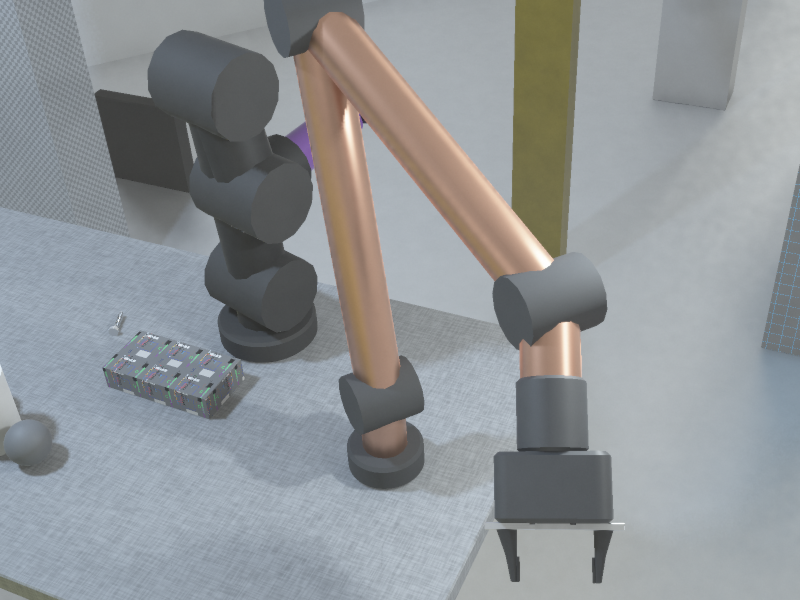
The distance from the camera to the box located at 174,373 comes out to 1.35 m.
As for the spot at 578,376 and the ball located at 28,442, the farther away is the ball located at 28,442.
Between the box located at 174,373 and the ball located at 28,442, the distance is 0.20 m.
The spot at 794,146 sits 3.29 m from the camera.
